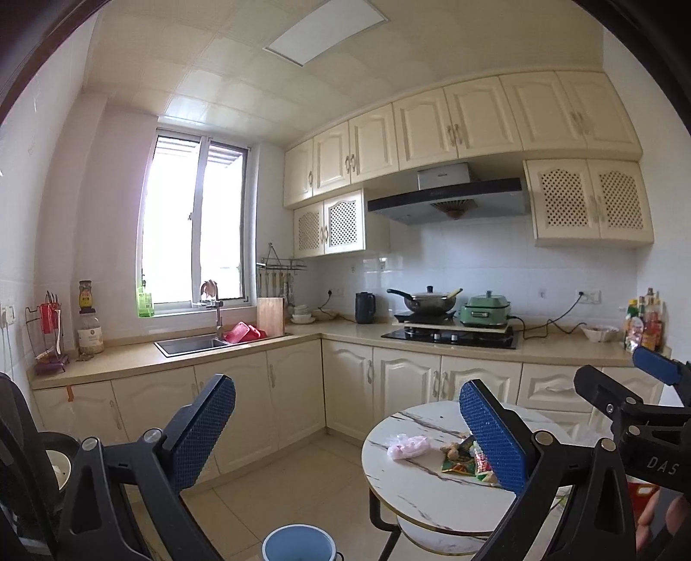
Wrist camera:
- How far does the camera sit from the point at <278, 343>?
Options: 1022 cm | 296 cm | 159 cm | 550 cm
- 159 cm
- What's the spatial distance between the point at <156, 179> and the point at <278, 343>?
Options: 1213 cm | 308 cm | 611 cm | 155 cm
- 155 cm
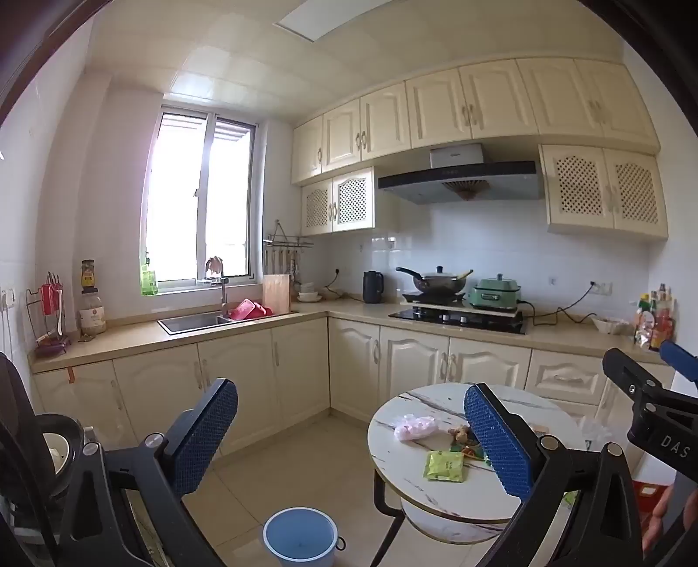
- How far does the camera sit from the point at <434, 441>?
Options: 26 cm | 18 cm | 36 cm | 51 cm
- 51 cm
- What's the spatial distance between the point at <518, 274> and the point at <402, 147>?
Options: 208 cm | 104 cm
- 104 cm
